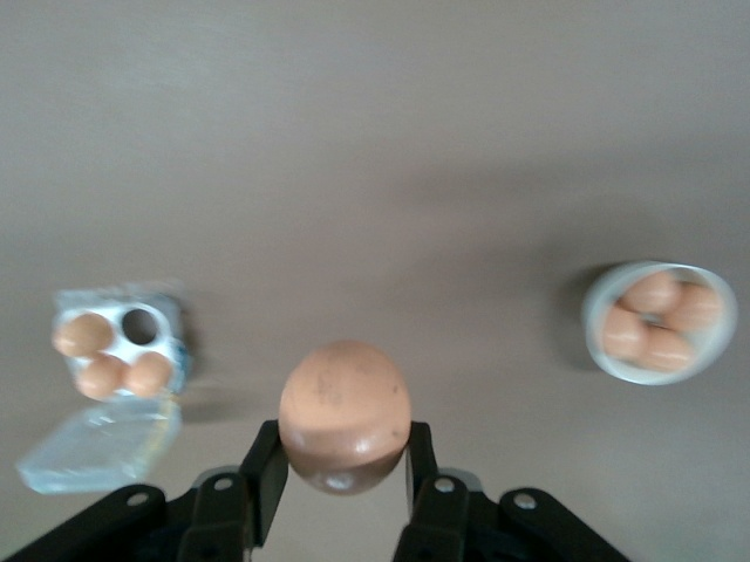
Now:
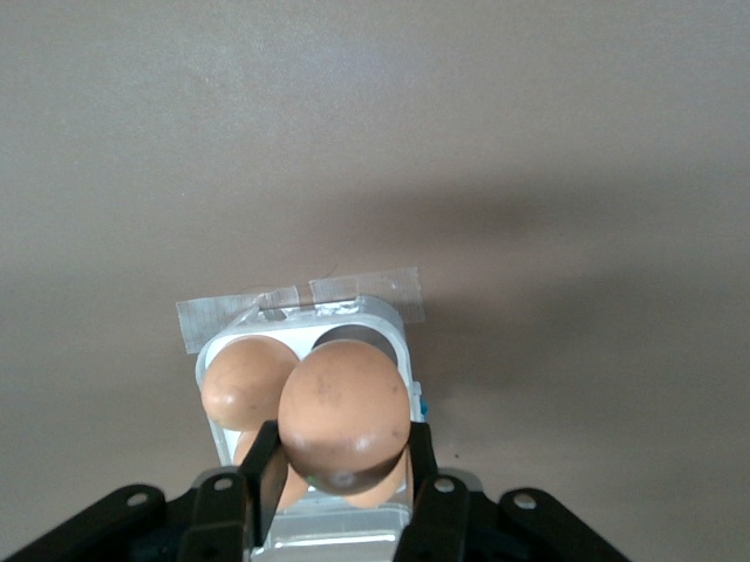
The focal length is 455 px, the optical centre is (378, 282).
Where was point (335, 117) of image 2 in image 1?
[126, 202]
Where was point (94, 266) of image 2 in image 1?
[5, 272]
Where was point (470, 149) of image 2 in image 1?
[196, 220]
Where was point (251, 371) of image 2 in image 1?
[81, 330]
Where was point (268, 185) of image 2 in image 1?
[96, 234]
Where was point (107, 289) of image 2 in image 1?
[14, 284]
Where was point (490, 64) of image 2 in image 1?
[199, 181]
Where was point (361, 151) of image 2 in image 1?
[141, 219]
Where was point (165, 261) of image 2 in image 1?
[45, 271]
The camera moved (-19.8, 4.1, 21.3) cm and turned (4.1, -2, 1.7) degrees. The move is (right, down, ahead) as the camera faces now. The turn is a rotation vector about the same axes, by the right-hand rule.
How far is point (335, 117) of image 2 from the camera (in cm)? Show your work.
Match in image 1: (126, 202)
Lens distortion: small
Corrected for the turn = (126, 202) rotated by (-4.1, 2, -1.7) degrees = (147, 243)
Shift in x = 147 - 335 = -188 px
Pixels from centre = 147 - 378 = -231 px
Depth = (focal length * move right - pixels from centre * move ahead) / shift = (455 * (-19.8) - (-231) * 21.3) / (-188) = (-9009 - (-4920.3)) / (-188) = -4088.7 / (-188) = 21.7 cm
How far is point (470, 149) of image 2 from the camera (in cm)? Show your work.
Match in image 1: (196, 220)
Lens distortion: small
Corrected for the turn = (196, 220) rotated by (-4.1, 2, -1.7) degrees = (214, 259)
Shift in x = 214 - 470 = -256 px
Pixels from centre = 214 - 378 = -164 px
Depth = (focal length * move right - pixels from centre * move ahead) / shift = (455 * (-19.8) - (-164) * 21.3) / (-256) = (-9009 - (-3493.2)) / (-256) = -5515.8 / (-256) = 21.5 cm
